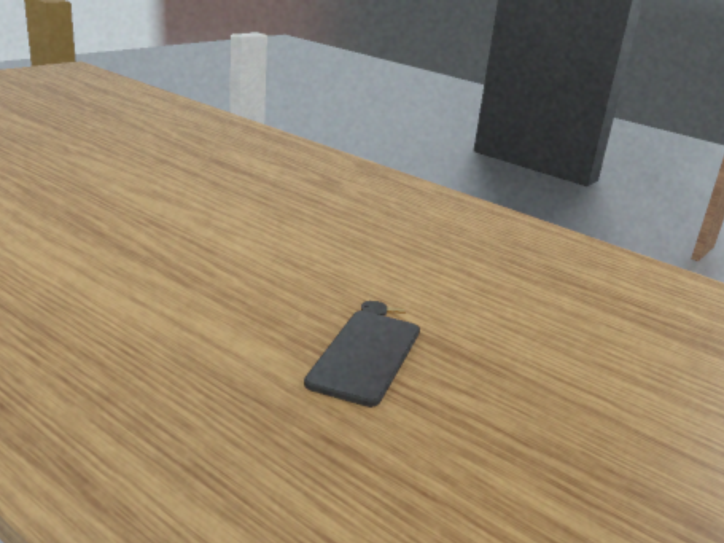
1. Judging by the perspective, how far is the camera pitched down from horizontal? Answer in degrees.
26 deg.
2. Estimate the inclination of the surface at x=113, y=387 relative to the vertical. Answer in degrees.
90 deg.
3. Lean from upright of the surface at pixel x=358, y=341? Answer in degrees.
90 deg.
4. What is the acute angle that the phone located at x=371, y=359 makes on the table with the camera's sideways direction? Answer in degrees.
71 deg.
